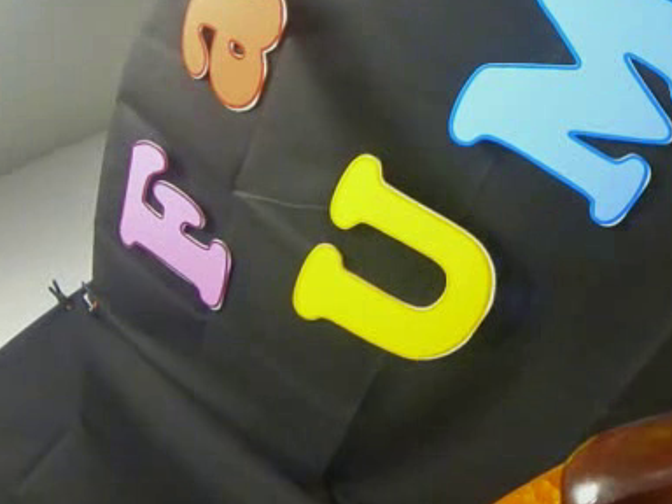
distance from camera to the dark wooden spoon at (650, 497) (mm)? Tell me briefly.
Its depth is about 67 mm.
Report the depth value at the point at (557, 371). (in mm) Tell me briefly.
800 mm from the camera.
How far into the scene is the point at (335, 46), counting from the camera (mm)? Tell me briefly.
Depth: 798 mm.
How far is it from the point at (335, 46) over to the dark wooden spoon at (650, 497) (mm)? Tell me briefly.
It comes to 826 mm.
From the camera, how far is the point at (623, 67) (mm)? Tell me briefly.
The camera is 609 mm from the point at (623, 67).
Tell me how far into the scene the point at (291, 412) sits, measured from the camera. (in mm) Tell me briefly.
The point at (291, 412) sits about 1105 mm away.
What's nearer the camera in this picture, the point at (343, 256) or the point at (198, 408)? Tell me briefly.
The point at (343, 256) is closer to the camera.
What depth would a depth sensor at the camera report for the point at (643, 335) (mm)? Tell me briefly.
715 mm or so.
